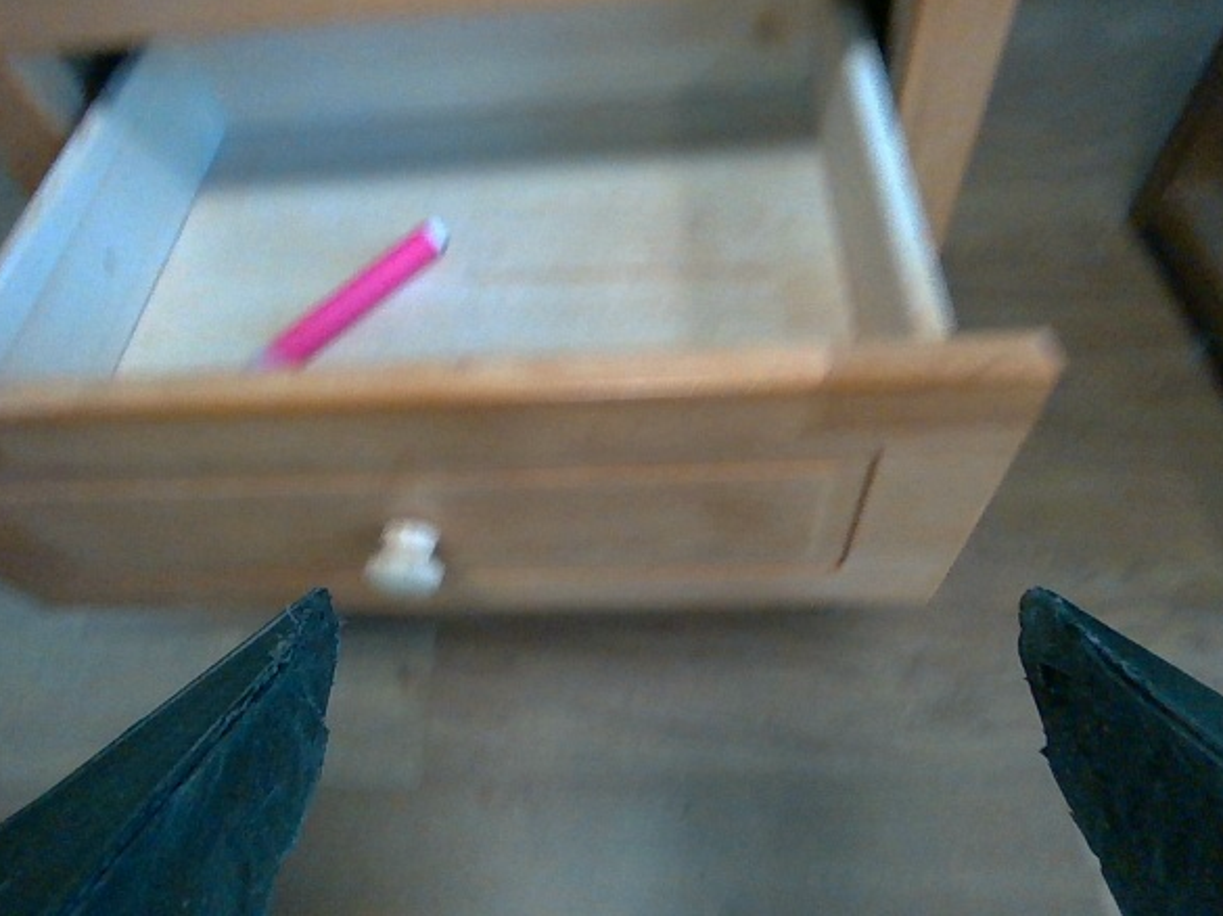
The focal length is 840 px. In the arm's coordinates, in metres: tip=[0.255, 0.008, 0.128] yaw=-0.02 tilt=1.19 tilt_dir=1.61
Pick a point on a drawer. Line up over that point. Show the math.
Drawer: pixel (467, 477)
Spot straight below the gripper: below the image
Error right in the image ≈ -0.060 m
Error up in the image ≈ 0.094 m
Image right, in the arm's axes = (cos(yaw), sin(yaw)) = (cos(-0.02), sin(-0.02)) = (1.000, -0.020)
Image up, in the arm's axes = (-sin(yaw), cos(yaw)) = (0.020, 1.000)
Move = error right · image right + error up · image up = -0.060 · (1.000, -0.020) + 0.094 · (0.020, 1.000) = (-0.058, 0.095) m
Target = tip + move = (0.255, 0.008) + (-0.058, 0.095) = (0.197, 0.103) m
Length of the move = √((-0.058)² + 0.095²) = 0.111 m
Lined up before the move (within 0.02 m)? 0.111 ≥ 0.02, so no
